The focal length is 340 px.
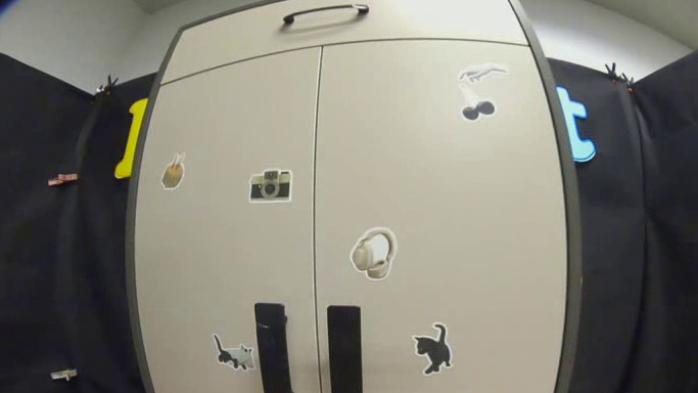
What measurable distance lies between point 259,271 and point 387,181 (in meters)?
0.188

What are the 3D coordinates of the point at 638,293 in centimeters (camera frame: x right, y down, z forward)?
(87.1, 27.5, 65.9)

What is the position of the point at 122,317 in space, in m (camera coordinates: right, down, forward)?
(-0.729, 0.378, 0.783)

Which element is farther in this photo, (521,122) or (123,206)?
(123,206)

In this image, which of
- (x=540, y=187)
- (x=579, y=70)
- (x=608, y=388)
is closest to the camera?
(x=540, y=187)

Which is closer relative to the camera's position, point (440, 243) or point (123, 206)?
point (440, 243)

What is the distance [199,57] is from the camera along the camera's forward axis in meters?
0.456

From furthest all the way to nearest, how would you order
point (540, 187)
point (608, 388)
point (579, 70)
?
point (579, 70) > point (608, 388) > point (540, 187)

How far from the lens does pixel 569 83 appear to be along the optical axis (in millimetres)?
905

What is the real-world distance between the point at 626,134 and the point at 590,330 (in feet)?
2.450

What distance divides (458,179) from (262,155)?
0.766 ft

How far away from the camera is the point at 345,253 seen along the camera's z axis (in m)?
0.345

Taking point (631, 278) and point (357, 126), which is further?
point (631, 278)

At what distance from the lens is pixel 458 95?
0.366 m

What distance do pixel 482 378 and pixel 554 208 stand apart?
22.8 centimetres

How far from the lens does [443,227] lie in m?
0.331

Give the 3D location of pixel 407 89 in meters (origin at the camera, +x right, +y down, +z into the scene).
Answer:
(0.067, -0.151, 0.381)

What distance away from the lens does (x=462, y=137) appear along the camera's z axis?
1.153ft

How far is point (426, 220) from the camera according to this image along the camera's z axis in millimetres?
337

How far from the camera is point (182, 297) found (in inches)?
14.68

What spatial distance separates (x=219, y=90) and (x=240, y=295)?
1.069 ft

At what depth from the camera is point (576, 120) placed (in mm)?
858

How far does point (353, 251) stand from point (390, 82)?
23.8cm
